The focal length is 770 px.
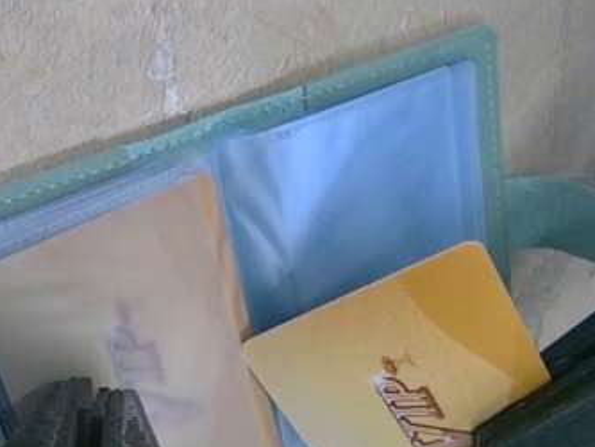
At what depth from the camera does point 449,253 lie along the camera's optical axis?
16.0 cm

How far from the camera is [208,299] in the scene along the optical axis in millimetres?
162

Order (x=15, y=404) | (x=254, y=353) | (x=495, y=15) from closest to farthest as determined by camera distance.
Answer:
(x=15, y=404) < (x=254, y=353) < (x=495, y=15)

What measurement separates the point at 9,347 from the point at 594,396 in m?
0.12

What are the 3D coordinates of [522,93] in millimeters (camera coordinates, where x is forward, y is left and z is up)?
(221, -57, 34)

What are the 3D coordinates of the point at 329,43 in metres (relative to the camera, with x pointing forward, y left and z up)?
(0.180, -0.006, 0.040)

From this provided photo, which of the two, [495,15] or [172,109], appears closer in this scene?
[172,109]

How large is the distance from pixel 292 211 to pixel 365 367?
1.47 inches

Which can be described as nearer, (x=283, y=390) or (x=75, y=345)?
(x=75, y=345)

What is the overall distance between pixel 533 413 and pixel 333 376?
4.1cm

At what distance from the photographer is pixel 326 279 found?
0.604ft

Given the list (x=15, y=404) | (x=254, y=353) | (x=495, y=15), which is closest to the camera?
(x=15, y=404)

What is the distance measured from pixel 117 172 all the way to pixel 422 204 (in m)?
0.08

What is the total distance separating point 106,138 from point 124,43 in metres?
0.02

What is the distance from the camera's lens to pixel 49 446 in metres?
0.10

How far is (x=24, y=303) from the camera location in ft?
0.47

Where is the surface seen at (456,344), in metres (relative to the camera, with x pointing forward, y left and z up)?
(0.168, -0.032, -0.025)

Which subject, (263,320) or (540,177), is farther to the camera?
(540,177)

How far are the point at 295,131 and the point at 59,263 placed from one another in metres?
0.06

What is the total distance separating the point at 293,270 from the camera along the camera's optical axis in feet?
0.58

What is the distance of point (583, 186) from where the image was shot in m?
0.23

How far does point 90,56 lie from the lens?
147 mm

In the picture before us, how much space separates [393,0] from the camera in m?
0.19
